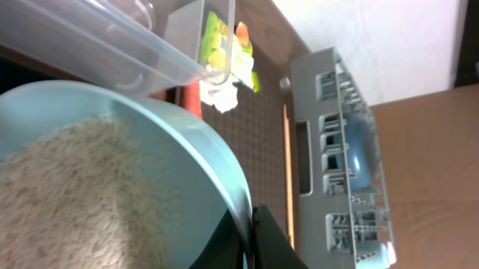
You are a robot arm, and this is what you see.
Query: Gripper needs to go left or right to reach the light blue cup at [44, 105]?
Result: left
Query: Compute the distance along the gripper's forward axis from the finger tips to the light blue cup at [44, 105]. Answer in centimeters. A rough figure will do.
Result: around 4 centimeters
